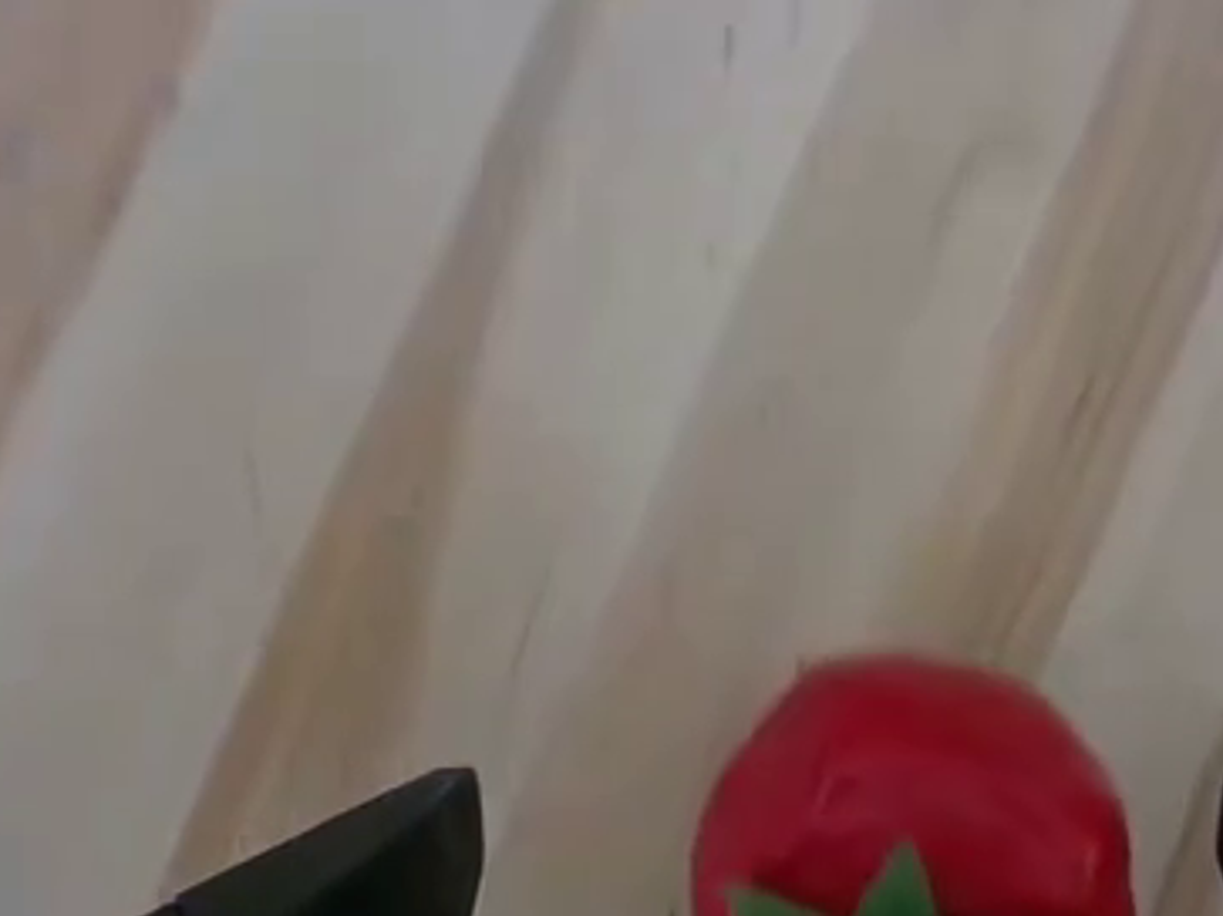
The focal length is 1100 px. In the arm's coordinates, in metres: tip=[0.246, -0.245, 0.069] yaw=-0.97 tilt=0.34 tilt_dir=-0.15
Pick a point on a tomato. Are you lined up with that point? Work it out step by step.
Tomato: at (918, 894)
Spot straight below the gripper: (712, 679)
Error right in the image ≈ 0.015 m
Error up in the image ≈ -0.017 m
Image right, in the arm's axes = (cos(yaw), sin(yaw)) = (cos(-0.97), sin(-0.97)) = (0.565, -0.825)
Image up, in the arm's axes = (-sin(yaw), cos(yaw)) = (0.825, 0.565)
Move = error right × image right + error up × image up = 0.015 × (0.565, -0.825) + (-0.017) × (0.825, 0.565) = (-0.006, -0.022) m
Target = tip + move = (0.246, -0.245) + (-0.006, -0.022) = (0.240, -0.267) m
Distance to move = √((-0.006)² + (-0.022)²) = 0.023 m
Lined up (within 0.02 m)? 0.023 ≥ 0.02, so no
